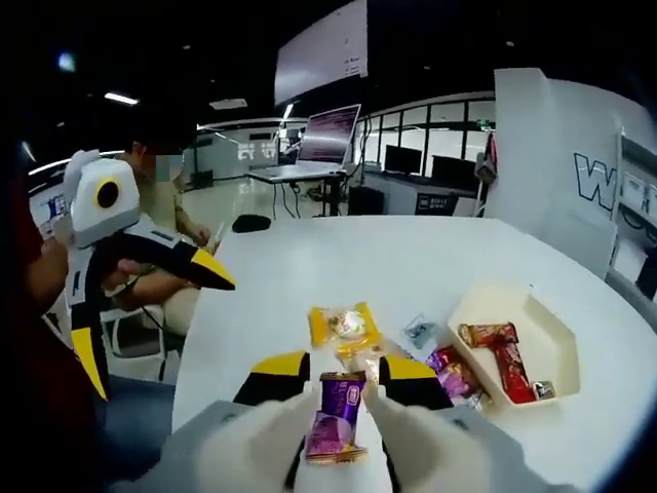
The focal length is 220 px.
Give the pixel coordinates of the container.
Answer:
(554, 329)

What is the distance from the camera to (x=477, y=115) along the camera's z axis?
2.434 m

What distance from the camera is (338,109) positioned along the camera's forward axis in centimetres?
66.6

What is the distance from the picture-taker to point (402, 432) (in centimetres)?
5.3

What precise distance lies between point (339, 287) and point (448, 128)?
4.153 metres

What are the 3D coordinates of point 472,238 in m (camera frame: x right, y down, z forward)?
(0.394, -0.057, 0.566)

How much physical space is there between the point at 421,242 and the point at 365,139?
220.69 inches

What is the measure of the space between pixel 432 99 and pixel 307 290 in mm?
4419

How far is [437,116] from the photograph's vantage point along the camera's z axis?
10.532 ft

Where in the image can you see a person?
(164, 205)

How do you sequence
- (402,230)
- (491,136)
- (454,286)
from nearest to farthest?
(454,286) < (402,230) < (491,136)

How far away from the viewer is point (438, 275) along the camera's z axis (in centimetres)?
35.8

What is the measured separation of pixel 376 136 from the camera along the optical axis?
15.937 ft

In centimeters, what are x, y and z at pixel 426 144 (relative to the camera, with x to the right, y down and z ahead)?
(169.7, -226.9, 367.3)

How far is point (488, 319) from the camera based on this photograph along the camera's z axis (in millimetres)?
240

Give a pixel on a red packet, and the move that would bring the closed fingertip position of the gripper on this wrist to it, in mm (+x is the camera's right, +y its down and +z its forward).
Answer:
[503, 354], offset (166, 51, 43)

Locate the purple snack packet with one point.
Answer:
(334, 426)

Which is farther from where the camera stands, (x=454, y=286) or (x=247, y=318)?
(x=454, y=286)

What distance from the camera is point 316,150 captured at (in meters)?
0.761

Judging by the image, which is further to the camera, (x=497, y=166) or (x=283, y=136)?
(x=283, y=136)

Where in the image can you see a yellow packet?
(344, 327)

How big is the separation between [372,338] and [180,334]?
57.8cm
